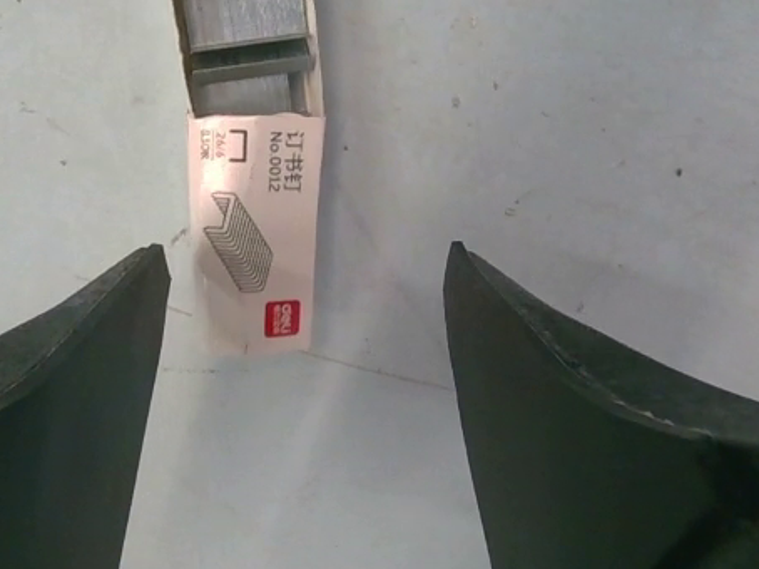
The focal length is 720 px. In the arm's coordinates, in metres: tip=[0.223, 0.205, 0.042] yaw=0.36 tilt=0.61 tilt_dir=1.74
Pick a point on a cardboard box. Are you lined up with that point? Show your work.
Cardboard box: at (258, 151)
Going straight down, the gripper lands at: (295, 245)
Offset right in the image ~ -0.007 m
Offset up in the image ~ 0.021 m
Image right, in the arm's axes = (cos(yaw), sin(yaw)) = (cos(0.36), sin(0.36)) = (0.936, 0.352)
Image up, in the arm's axes = (-sin(yaw), cos(yaw)) = (-0.352, 0.936)
Move = offset right * image right + offset up * image up = -0.007 * (0.936, 0.352) + 0.021 * (-0.352, 0.936) = (-0.014, 0.017) m
New position = tip + move = (0.223, 0.205) + (-0.014, 0.017) = (0.209, 0.222) m
Distance to move = sqrt((-0.014)**2 + 0.017**2) = 0.022 m
Lined up (within 0.02 m)? 0.022 >= 0.02, so no
